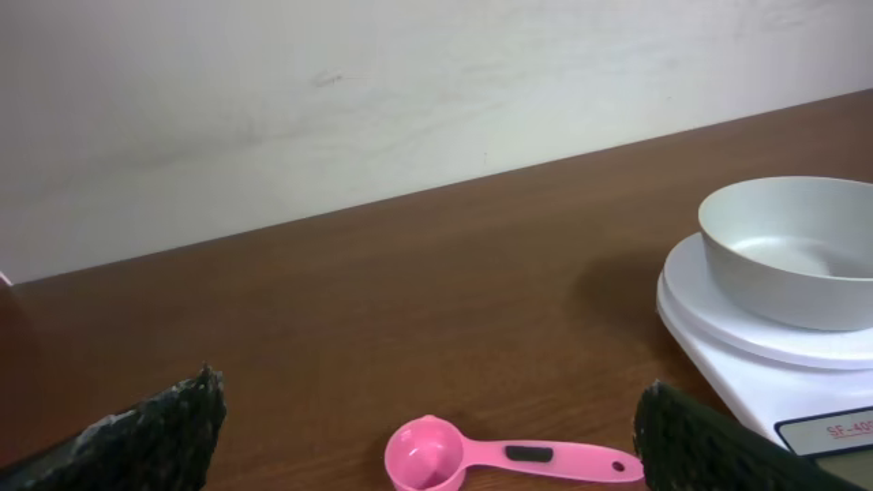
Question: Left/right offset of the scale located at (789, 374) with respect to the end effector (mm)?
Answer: right: 196 millimetres

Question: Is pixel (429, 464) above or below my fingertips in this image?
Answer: below

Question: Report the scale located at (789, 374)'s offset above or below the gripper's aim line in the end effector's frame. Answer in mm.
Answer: down: 99 millimetres

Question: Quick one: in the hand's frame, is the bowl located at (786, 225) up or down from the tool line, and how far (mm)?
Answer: down: 51 millimetres

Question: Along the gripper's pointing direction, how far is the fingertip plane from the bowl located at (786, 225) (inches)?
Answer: 8.4 inches

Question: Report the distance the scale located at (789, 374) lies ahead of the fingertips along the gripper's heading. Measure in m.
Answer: 0.117 metres

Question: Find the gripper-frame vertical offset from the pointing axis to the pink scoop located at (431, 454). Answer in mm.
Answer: down: 156 millimetres

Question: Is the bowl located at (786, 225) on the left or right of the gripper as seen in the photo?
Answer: right

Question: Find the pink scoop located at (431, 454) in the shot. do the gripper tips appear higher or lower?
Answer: higher

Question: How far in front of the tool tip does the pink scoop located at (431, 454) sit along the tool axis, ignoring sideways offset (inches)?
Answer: 4.4 inches

